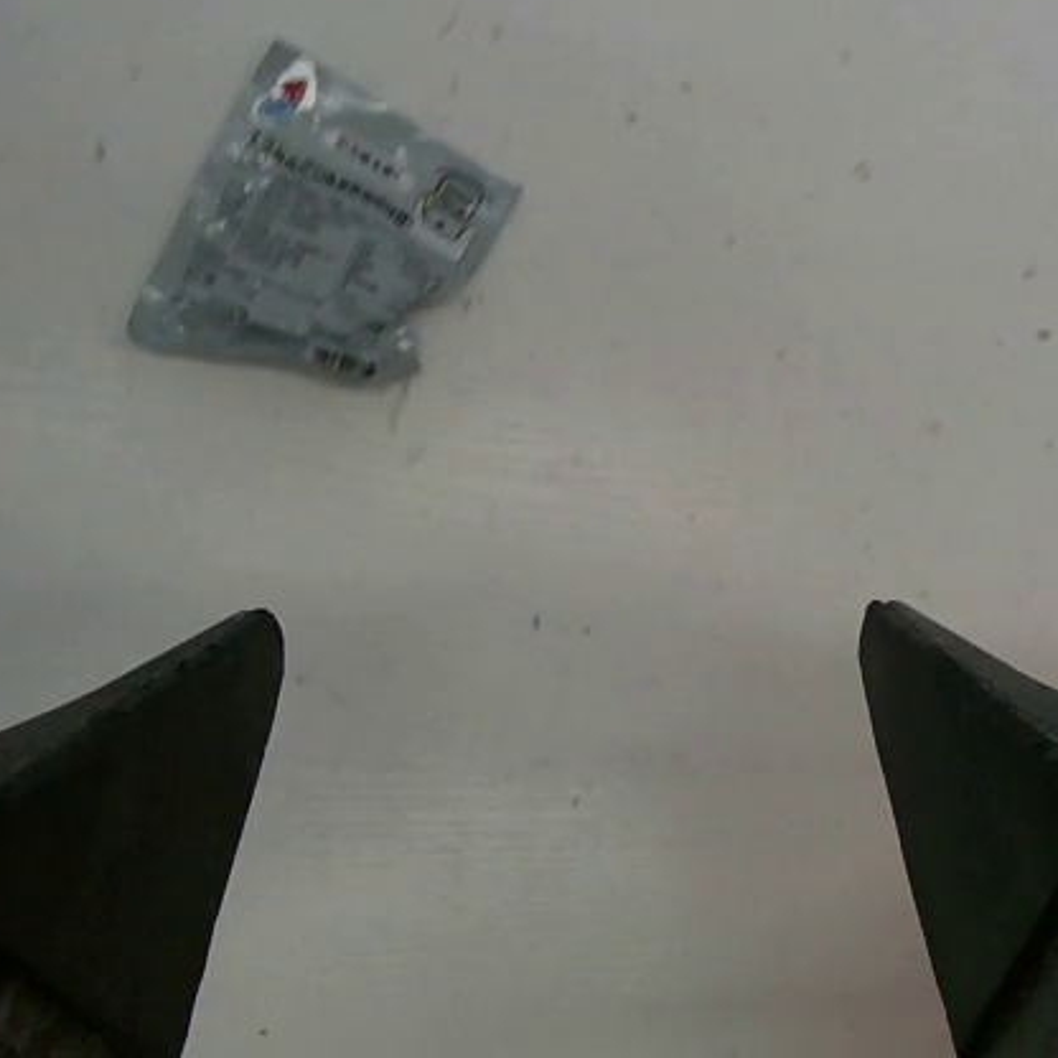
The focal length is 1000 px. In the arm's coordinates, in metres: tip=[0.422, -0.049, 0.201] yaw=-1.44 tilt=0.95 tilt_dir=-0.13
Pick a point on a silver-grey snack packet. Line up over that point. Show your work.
Silver-grey snack packet: pixel (331, 219)
Where the gripper would land: (398, 565)
Offset right in the picture ≈ -0.024 m
Offset up in the picture ≈ 0.107 m
Picture right, in the arm's axes = (cos(yaw), sin(yaw)) = (cos(-1.44), sin(-1.44)) = (0.130, -0.991)
Picture up, in the arm's axes = (-sin(yaw), cos(yaw)) = (0.991, 0.130)
Move = offset right · picture right + offset up · picture up = -0.024 · (0.130, -0.991) + 0.107 · (0.991, 0.130) = (0.103, 0.038) m
New position = tip + move = (0.422, -0.049) + (0.103, 0.038) = (0.525, -0.011) m
Distance to move = √(0.103² + 0.038²) = 0.110 m
Lined up before moving (within 0.02 m)? 0.110 ≥ 0.02, so no
